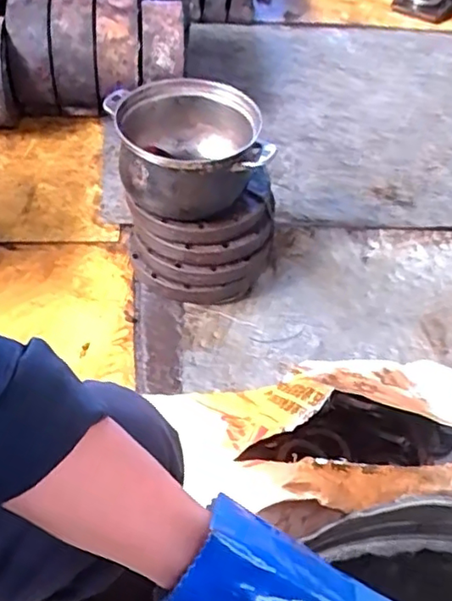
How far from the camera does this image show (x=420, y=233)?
3.665ft

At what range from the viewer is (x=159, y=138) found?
41.22 inches

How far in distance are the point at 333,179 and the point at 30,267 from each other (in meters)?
0.629

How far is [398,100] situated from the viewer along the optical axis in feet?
4.848

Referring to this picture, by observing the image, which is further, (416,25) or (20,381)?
(416,25)

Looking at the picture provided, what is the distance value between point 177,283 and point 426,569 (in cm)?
59.8

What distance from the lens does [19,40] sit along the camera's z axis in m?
1.275

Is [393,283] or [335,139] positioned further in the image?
[335,139]

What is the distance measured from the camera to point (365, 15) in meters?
1.776

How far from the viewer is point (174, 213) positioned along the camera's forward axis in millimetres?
918

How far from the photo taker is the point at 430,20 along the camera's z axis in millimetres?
1607

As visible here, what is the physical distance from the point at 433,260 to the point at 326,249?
0.182 metres

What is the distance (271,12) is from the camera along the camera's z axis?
5.908ft

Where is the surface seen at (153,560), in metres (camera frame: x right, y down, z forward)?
(-0.044, 0.159, 0.343)

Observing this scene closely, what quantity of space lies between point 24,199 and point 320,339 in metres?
0.642

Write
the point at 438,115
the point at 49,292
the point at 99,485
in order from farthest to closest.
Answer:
the point at 438,115, the point at 49,292, the point at 99,485

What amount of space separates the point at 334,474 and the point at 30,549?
33.0 centimetres

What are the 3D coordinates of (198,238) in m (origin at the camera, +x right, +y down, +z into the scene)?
(-0.044, -0.091, 0.939)

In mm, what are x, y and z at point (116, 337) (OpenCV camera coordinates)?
(-186, 64, 1001)

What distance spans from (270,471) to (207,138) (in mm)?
596

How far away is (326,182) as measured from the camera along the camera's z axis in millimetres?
1273

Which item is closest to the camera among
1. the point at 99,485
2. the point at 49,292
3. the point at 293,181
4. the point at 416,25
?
the point at 99,485

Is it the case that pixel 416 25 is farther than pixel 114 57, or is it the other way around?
pixel 416 25
